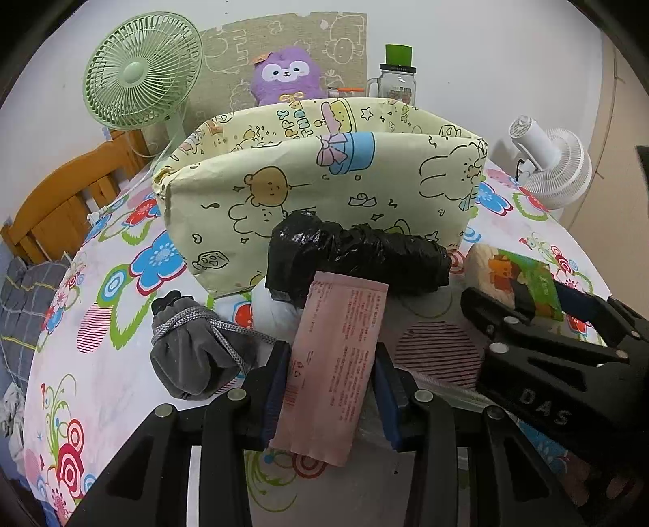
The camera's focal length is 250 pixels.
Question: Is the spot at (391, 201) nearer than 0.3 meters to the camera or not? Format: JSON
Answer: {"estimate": true}

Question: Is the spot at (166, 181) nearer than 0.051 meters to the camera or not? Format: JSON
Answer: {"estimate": false}

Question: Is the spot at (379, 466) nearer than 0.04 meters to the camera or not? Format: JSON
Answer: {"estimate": false}

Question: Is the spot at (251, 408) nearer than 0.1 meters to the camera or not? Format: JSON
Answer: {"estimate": true}

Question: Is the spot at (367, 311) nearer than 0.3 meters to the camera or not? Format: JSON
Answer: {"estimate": true}

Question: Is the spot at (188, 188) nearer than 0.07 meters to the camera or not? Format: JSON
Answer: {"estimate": false}

